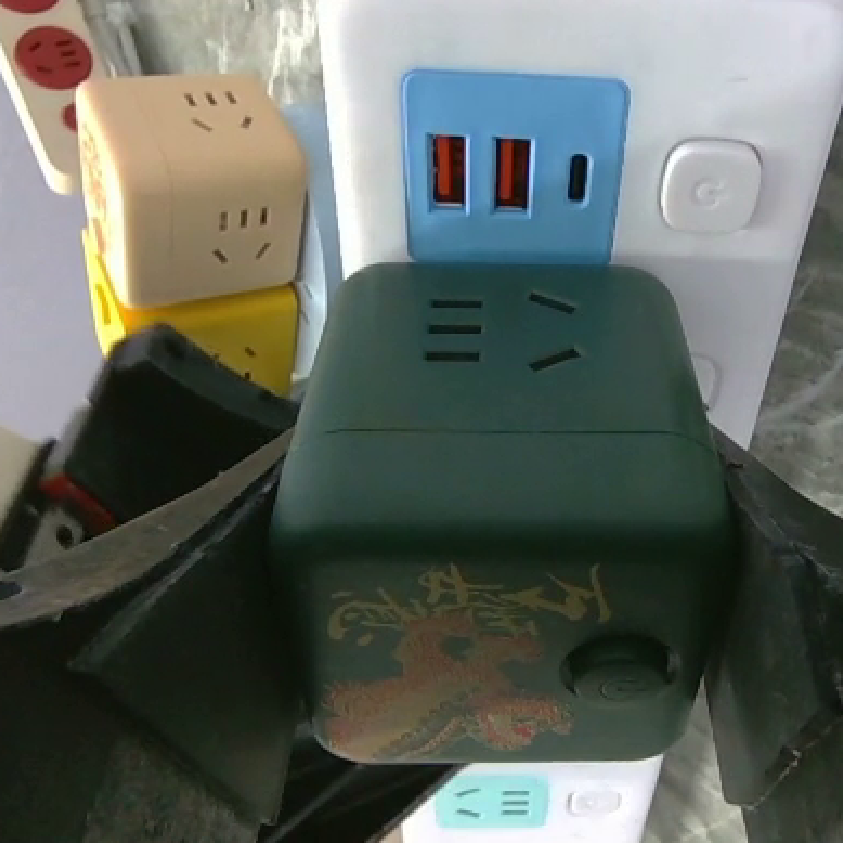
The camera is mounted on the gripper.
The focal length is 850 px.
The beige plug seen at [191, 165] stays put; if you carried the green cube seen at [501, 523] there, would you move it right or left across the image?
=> left
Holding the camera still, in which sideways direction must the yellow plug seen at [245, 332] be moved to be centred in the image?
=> right
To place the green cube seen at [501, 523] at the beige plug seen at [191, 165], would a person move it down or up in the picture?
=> up
